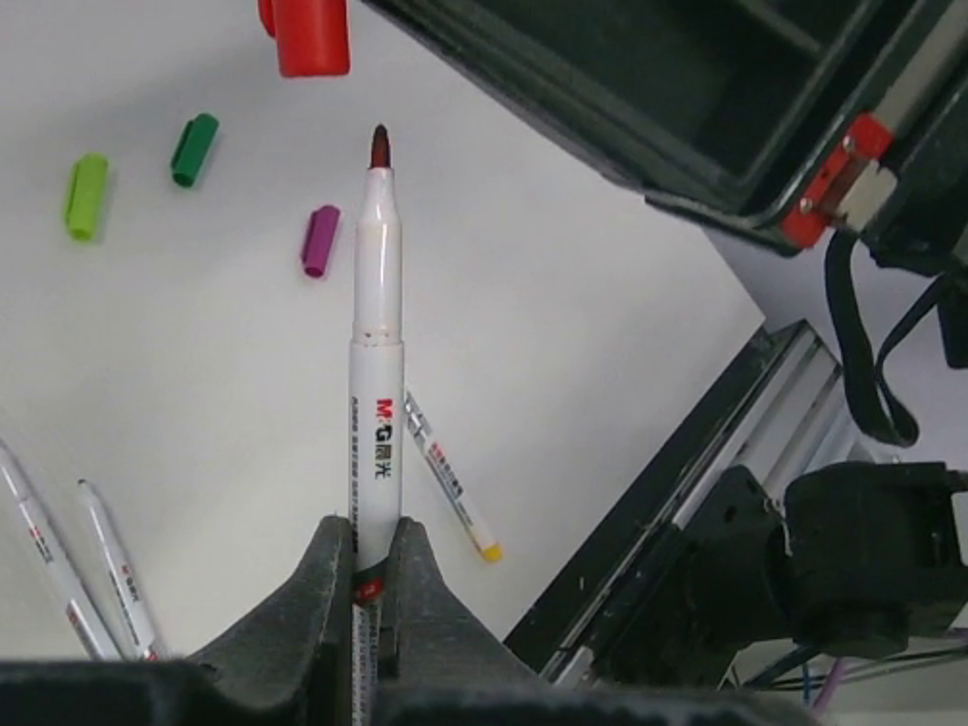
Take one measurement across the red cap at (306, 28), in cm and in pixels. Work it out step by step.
Actual size ~ 1.1 cm
Opposite edges: (276, 30), (347, 26)
Size in the image = sqrt((347 - 276)**2 + (30 - 26)**2) = 71 px
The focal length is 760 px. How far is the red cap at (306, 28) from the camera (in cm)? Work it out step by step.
Depth = focal length * actual size / size in the image = 760 * 1.1 / 71 = 11.8 cm
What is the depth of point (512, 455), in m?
0.424
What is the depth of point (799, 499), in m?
0.374
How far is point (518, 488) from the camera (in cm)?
41.8
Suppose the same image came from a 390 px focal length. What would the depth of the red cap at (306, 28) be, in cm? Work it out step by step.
Depth = focal length * actual size / size in the image = 390 * 1.1 / 71 = 6.0 cm
